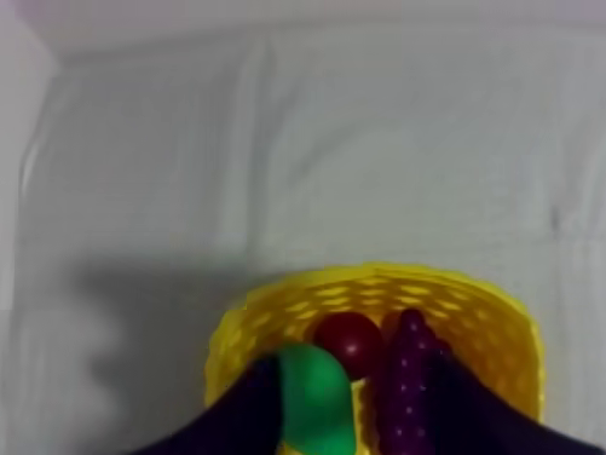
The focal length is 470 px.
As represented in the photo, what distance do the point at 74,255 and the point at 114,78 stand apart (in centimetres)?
19.3

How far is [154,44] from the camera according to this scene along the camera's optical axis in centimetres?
46.0

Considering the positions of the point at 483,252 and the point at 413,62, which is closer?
the point at 483,252

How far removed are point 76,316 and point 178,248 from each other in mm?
122

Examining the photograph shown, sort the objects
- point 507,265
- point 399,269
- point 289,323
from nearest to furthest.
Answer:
point 399,269, point 289,323, point 507,265

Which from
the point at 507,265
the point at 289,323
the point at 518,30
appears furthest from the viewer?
the point at 518,30

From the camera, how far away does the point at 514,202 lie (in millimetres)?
371

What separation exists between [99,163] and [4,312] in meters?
0.18

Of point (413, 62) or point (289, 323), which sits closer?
point (289, 323)

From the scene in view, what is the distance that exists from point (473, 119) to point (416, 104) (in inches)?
2.12

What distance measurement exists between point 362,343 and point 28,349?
0.33 m

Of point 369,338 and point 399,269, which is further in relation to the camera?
point 369,338

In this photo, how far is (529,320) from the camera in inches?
9.53

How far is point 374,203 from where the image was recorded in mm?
385

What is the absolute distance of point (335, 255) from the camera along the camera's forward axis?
1.239 feet

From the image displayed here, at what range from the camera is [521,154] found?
383 millimetres

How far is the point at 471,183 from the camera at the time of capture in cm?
38.0

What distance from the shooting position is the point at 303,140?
41.1 cm

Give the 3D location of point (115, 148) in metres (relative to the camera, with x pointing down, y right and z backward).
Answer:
(-0.078, -0.187, -0.435)

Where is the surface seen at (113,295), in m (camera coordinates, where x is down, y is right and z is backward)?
(0.061, -0.173, -0.396)

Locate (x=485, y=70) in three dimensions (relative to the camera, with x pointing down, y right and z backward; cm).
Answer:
(-15.3, 17.4, -40.9)

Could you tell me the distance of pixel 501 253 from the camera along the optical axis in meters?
0.36

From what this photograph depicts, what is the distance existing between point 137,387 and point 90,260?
126 millimetres
